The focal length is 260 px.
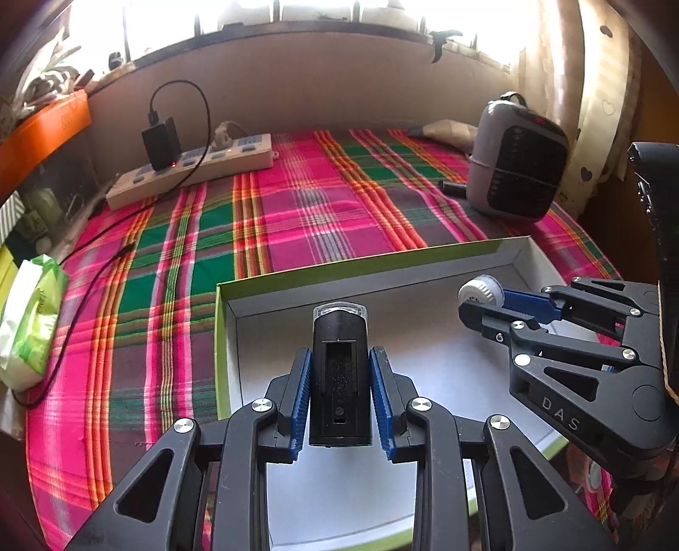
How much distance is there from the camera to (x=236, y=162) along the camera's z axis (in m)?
0.281

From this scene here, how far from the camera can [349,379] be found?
0.104 metres

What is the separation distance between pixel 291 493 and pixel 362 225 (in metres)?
0.210

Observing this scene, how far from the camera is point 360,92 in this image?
38.1 centimetres

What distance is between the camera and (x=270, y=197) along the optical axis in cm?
25.4

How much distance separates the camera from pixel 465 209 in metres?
0.258

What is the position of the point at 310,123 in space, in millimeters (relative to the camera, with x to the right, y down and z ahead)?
(-53, -300, 408)

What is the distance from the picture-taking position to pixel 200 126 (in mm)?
347

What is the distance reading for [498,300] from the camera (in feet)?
0.459

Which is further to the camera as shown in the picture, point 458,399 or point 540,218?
point 540,218

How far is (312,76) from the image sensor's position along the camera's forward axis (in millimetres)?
341

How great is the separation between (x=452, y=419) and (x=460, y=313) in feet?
0.326

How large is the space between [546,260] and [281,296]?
0.205 meters

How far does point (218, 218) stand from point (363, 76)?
1.237 feet

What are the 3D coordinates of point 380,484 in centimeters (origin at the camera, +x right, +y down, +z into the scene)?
(2.1, 10.1, 10.5)

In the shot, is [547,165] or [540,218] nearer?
[547,165]

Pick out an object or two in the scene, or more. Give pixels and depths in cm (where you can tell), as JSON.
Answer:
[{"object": "clear cap", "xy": [341, 306]}, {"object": "black charger", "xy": [160, 142], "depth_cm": 24.1}, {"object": "tissue pack", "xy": [30, 322]}, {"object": "power strip", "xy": [225, 164], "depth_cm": 27.9}]

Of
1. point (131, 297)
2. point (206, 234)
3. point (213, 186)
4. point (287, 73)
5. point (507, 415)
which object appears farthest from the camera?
point (287, 73)
